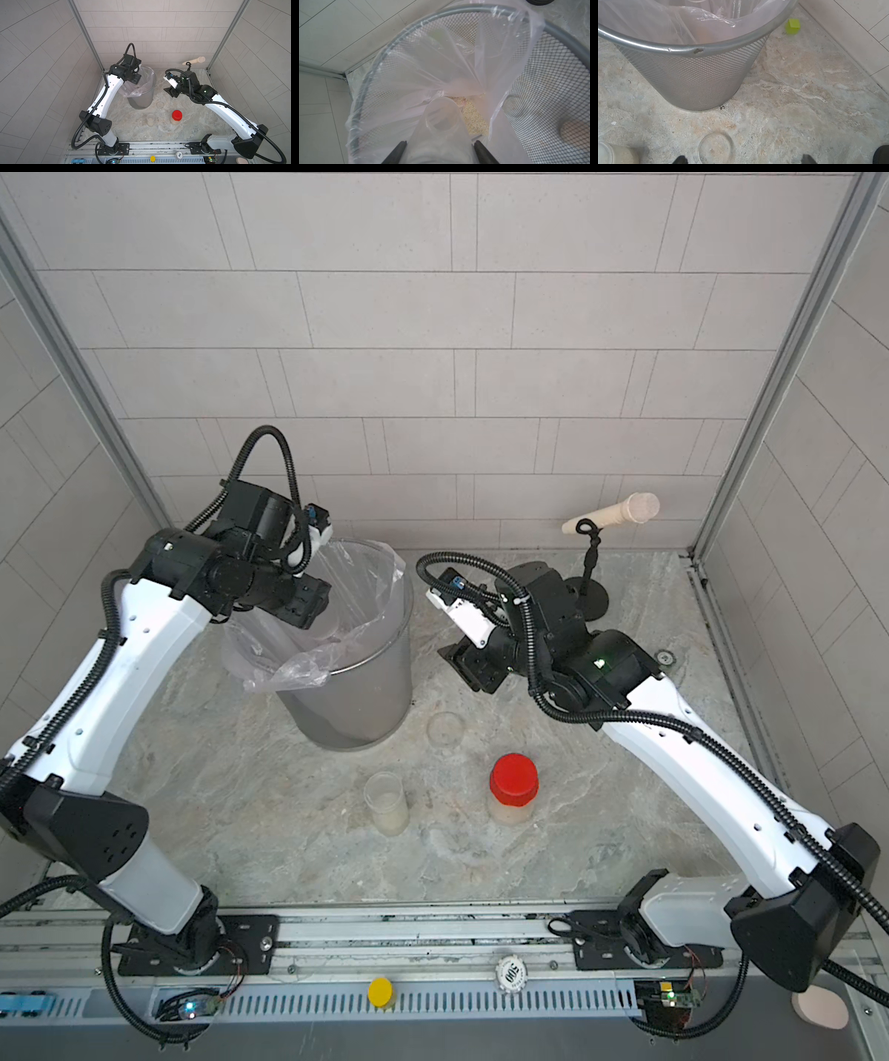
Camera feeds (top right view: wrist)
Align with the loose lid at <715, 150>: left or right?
The loose lid at <715, 150>? left.
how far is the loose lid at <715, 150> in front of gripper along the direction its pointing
Still 0.19 m.
